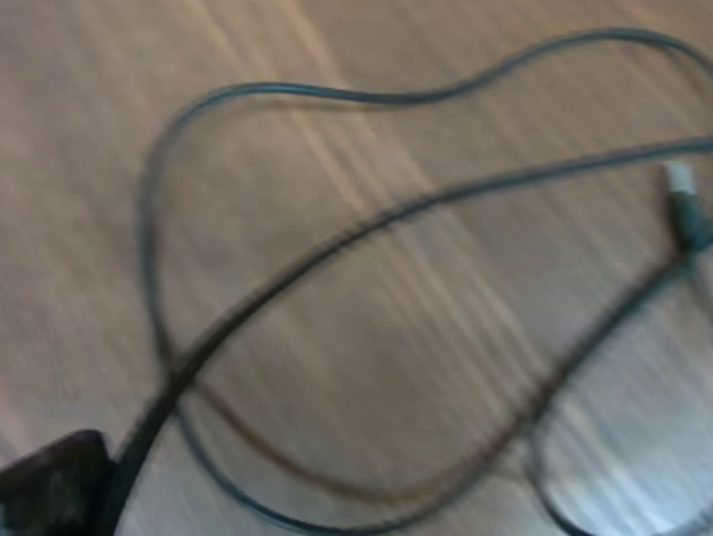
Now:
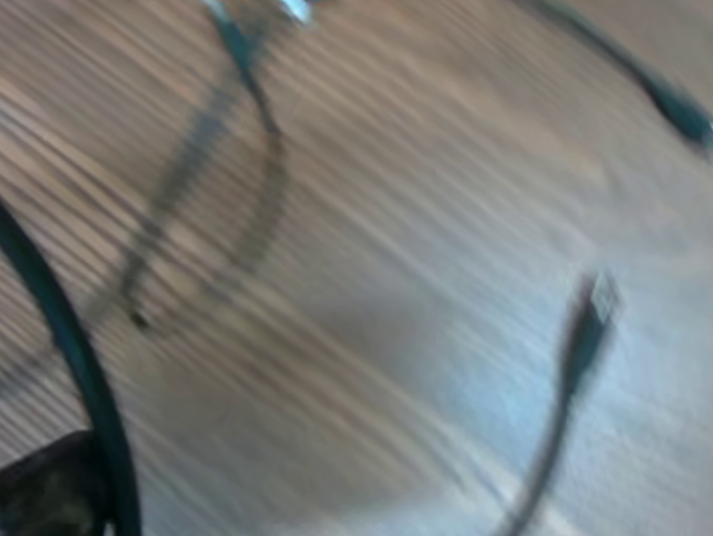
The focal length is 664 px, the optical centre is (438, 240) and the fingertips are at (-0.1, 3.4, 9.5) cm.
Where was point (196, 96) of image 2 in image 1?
[631, 270]
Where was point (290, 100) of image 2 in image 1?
out of view
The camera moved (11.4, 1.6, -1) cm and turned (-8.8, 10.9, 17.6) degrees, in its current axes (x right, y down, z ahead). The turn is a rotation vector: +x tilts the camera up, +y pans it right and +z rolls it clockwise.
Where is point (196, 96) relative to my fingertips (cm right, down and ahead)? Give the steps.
Same point in image 1: (631, 270)
Lens distortion: small
Corrected for the turn = (631, 270) rotated by (8.8, -10.9, -17.6) degrees = (487, 130)
Parallax in x = 487 - 196 = 291 px
Pixels from centre = 487 - 438 = 49 px
Depth = (focal length * move right - pixels from centre * move ahead) / parallax = (664 * 11.4 - 49 * (-1)) / 291 = (7569.6 - (-49)) / 291 = 7618.6 / 291 = 26.2 cm
Right of the camera = (x - centre x) * depth / focal length = (196 - 438) * 26.2 / 664 = -9.5 cm
Down from the camera = (y - centre y) * depth / focal length = (96 - 240) * 26.2 / 664 = -5.7 cm
Offset = (right, down, depth) - fingertips = (-9.5, -5.7, 26.2) - (-0.1, 3.4, 9.5) = (-9.4, -9.1, 16.7) cm
Between the fingers? no
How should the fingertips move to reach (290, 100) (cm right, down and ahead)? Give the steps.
Same point in image 1: out of view, so can't triangulate
Depth by eye: about 26.7 cm
Right of the camera = (x - centre x) * depth / focal length = (290 - 438) * 26.7 / 664 = -6.0 cm
Down from the camera = (y - centre y) * depth / focal length = (100 - 240) * 26.7 / 664 = -5.6 cm
Offset = (right, down, depth) - fingertips = (-6.0, -5.6, 26.7) - (-0.1, 3.4, 9.5) = (-5.9, -9.0, 17.2) cm
Between the fingers? no
